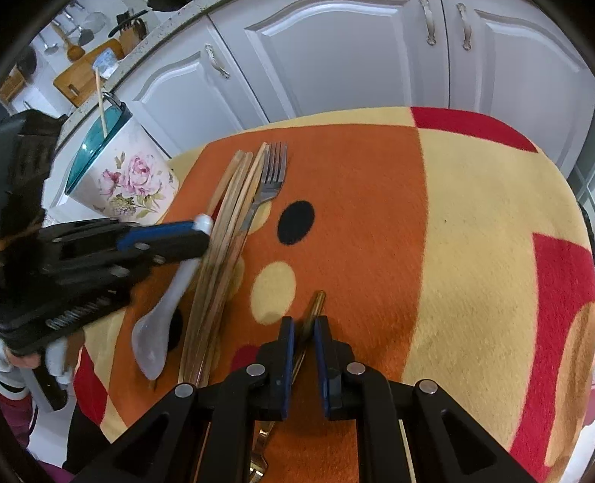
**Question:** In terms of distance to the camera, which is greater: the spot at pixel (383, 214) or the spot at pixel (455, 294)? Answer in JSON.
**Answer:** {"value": "spot at pixel (383, 214)"}

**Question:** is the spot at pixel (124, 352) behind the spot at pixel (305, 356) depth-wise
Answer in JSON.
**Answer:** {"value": true}

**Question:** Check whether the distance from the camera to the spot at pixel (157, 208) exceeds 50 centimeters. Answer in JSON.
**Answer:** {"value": false}

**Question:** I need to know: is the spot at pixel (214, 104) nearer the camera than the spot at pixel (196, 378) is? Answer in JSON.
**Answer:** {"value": false}

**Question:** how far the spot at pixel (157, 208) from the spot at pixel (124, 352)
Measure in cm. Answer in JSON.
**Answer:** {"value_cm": 16.3}

